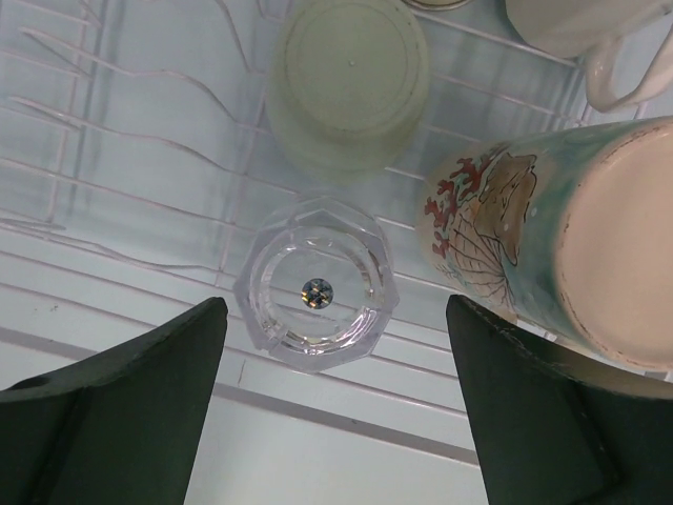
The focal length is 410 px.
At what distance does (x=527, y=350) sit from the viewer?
0.302 ft

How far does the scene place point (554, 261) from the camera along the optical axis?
11.7cm

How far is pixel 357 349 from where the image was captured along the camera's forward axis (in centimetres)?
17.8

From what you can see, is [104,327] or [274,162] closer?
[274,162]

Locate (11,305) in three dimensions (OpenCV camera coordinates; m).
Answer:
(-0.227, 0.034, 0.281)

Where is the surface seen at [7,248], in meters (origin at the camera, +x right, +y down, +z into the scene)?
(-0.224, -0.005, 0.274)

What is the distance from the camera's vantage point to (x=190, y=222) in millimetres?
272

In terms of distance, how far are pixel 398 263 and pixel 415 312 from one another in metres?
0.037

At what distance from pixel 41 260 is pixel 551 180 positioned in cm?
30.7

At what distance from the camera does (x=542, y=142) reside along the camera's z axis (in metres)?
0.152

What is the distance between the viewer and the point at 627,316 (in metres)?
0.120

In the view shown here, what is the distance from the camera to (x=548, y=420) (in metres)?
0.077

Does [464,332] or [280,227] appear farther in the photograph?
[280,227]

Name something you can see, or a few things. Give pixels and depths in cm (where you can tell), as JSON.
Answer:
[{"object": "white cup", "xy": [584, 23], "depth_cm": 20.2}, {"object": "clear glass cup", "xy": [319, 298]}, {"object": "pale green cup", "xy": [349, 79], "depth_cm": 13.8}, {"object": "painted beige cup", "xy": [547, 237], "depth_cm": 11.9}]

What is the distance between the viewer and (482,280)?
0.170 m

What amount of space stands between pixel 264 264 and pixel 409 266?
133 millimetres

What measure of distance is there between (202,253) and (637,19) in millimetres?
267
